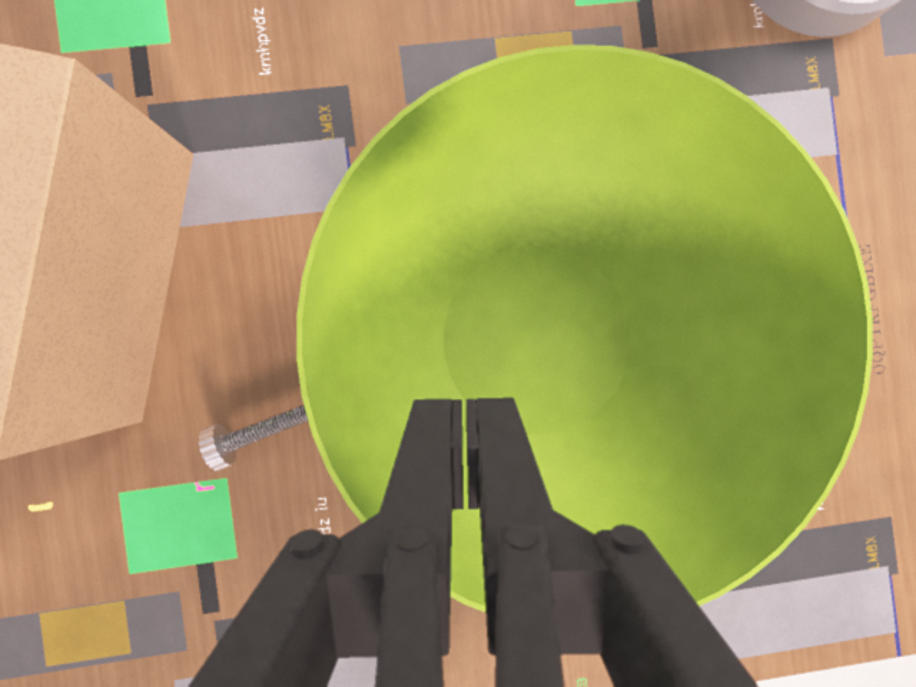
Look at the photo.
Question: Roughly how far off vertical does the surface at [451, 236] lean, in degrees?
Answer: 47

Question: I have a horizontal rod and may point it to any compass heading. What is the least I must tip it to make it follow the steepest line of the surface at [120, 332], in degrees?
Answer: 90

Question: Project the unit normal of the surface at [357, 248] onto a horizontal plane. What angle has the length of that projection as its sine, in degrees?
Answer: 71

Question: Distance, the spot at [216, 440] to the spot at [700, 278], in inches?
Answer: 8

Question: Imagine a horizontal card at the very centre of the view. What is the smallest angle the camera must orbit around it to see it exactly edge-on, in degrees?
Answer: 87

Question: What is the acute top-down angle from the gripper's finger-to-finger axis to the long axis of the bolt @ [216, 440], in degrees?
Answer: 20

